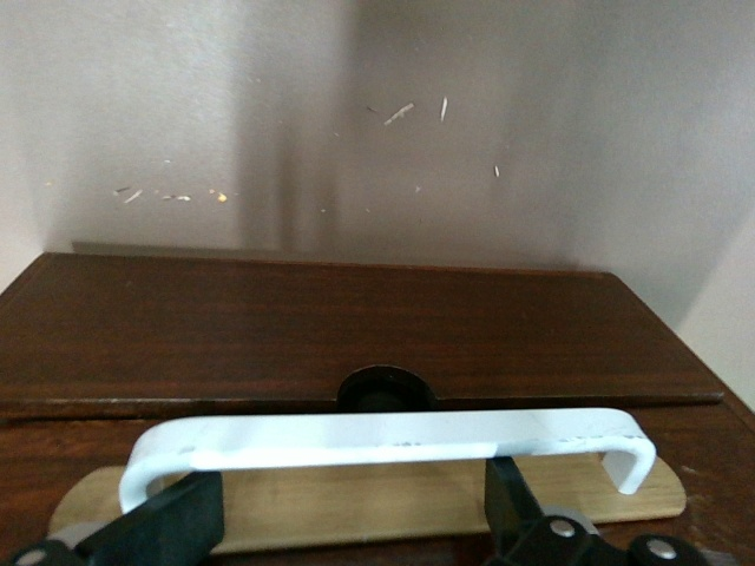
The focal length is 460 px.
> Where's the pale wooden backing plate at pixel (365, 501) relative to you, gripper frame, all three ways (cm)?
0.5 cm right; 0.3 cm down; 2.1 cm back
